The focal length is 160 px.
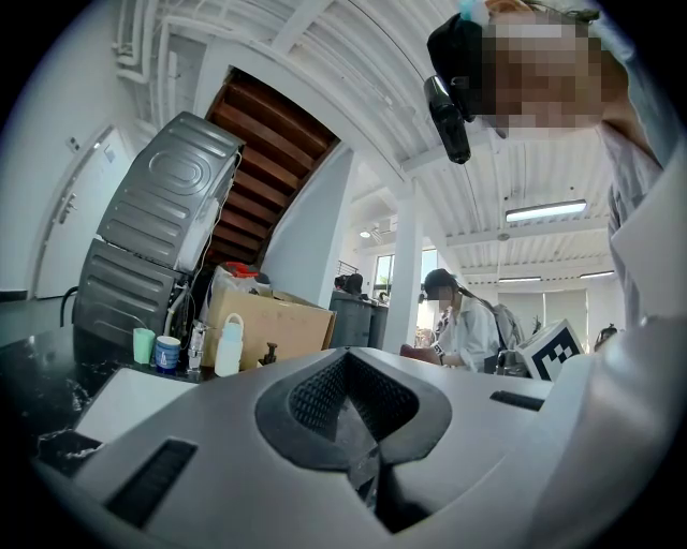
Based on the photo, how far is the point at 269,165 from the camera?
58.98 inches

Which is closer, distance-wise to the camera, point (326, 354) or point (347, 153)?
point (326, 354)

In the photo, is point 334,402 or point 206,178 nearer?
point 334,402

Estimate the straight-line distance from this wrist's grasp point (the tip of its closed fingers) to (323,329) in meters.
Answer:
0.74

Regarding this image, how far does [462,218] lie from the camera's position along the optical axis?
7.614 feet

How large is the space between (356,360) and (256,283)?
908mm

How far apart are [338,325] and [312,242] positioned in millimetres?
727

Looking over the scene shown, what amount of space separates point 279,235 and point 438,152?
2.28 metres

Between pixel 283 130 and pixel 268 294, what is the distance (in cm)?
160.1

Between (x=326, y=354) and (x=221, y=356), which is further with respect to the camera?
(x=221, y=356)

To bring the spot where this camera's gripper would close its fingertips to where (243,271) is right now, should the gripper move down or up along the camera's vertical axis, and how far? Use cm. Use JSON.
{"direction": "up", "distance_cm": 4.8}

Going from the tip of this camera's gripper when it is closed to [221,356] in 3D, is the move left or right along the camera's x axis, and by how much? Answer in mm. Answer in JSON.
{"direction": "left", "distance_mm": 418}

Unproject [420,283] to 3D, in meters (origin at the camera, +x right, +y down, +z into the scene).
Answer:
(0.795, 0.136, 1.617)

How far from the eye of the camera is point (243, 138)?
3.974 ft

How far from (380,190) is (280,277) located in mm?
1963

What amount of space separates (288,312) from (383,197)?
248.8 cm

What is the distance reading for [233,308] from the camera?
517 mm

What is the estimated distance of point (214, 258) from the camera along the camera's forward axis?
203.1 centimetres

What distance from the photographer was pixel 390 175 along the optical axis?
1607 mm

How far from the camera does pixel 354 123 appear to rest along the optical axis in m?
1.13

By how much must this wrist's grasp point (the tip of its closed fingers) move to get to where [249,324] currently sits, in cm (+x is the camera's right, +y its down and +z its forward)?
(-37.5, 15.4, 44.4)

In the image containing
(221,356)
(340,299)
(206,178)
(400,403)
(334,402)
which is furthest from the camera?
(340,299)

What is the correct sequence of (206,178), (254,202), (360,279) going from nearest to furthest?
1. (206,178)
2. (360,279)
3. (254,202)

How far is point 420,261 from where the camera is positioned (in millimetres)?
1658

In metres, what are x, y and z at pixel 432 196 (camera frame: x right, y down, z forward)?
(1.284, -1.097, 2.101)

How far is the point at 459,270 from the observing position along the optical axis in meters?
3.72

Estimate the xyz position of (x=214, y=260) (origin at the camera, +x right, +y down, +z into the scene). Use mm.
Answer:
(-1956, -161, 2033)
